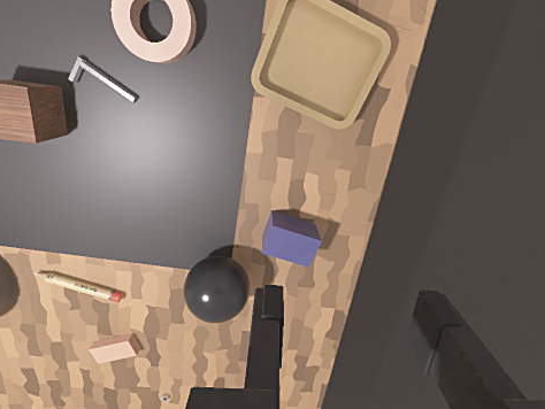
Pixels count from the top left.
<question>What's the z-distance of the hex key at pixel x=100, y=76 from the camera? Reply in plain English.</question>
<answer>From the lens, the hex key at pixel x=100, y=76 is about 25.4 centimeters away.</answer>
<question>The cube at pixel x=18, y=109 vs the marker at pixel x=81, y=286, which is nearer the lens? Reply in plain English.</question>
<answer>Weighing the cube at pixel x=18, y=109 against the marker at pixel x=81, y=286 for camera distance, the nearer is the cube.</answer>
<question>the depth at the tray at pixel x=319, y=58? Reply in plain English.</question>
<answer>Relative to the camera, the tray at pixel x=319, y=58 sits at a depth of 25.6 centimeters.</answer>
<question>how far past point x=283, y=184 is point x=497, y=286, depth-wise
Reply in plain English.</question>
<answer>Relative to point x=283, y=184, point x=497, y=286 is further back by 85.9 centimeters.</answer>
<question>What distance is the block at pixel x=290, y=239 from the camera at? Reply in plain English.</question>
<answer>The distance from the camera to the block at pixel x=290, y=239 is 28.2 centimeters.</answer>
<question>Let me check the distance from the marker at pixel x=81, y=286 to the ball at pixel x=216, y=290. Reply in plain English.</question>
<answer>The Euclidean distance from the marker at pixel x=81, y=286 to the ball at pixel x=216, y=290 measures 17.1 centimeters.</answer>
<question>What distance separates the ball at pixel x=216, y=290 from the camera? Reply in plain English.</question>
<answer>The ball at pixel x=216, y=290 lies at roughly 27.2 centimeters from the camera.</answer>
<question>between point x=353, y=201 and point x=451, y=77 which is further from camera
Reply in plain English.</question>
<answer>Between point x=451, y=77 and point x=353, y=201, the one that lies farther from the camera is point x=451, y=77.</answer>
